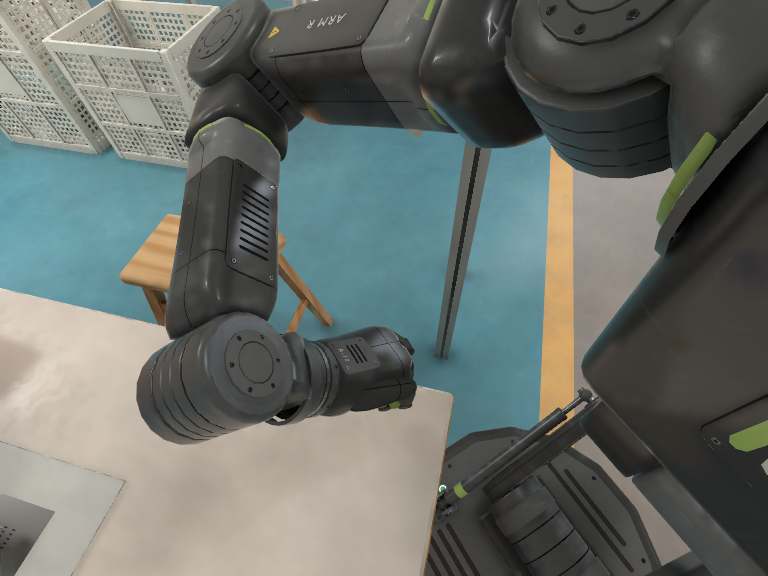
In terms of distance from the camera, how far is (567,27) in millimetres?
164

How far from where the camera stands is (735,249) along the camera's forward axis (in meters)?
0.140

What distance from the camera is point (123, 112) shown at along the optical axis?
1.784 m

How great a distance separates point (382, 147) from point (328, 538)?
1864 mm

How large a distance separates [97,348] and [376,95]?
0.507 m

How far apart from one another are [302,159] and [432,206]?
70.3 cm

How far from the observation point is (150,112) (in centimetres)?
174.7

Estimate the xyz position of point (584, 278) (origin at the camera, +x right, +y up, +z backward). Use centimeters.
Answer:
(74.5, 3.5, -150.6)

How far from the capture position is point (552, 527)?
0.741m

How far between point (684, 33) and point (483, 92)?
9.2 cm

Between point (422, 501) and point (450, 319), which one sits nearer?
point (422, 501)

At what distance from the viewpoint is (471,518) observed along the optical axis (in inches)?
33.65

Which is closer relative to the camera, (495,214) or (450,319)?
(450,319)

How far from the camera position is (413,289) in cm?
150.5

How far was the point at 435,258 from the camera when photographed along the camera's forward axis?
1588 millimetres

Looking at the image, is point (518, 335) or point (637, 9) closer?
point (637, 9)

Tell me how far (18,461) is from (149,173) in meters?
1.825

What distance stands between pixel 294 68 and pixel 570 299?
1386 millimetres

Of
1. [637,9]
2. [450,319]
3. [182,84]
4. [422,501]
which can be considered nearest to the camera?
[637,9]

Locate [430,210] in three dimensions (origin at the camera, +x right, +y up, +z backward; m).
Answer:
(0.200, 0.333, -1.742)

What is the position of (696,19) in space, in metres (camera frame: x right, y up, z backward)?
(0.106, 0.091, -0.137)

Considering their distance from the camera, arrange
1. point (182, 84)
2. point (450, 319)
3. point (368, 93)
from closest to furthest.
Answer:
1. point (368, 93)
2. point (450, 319)
3. point (182, 84)

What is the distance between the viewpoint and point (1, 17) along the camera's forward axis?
155.2 cm
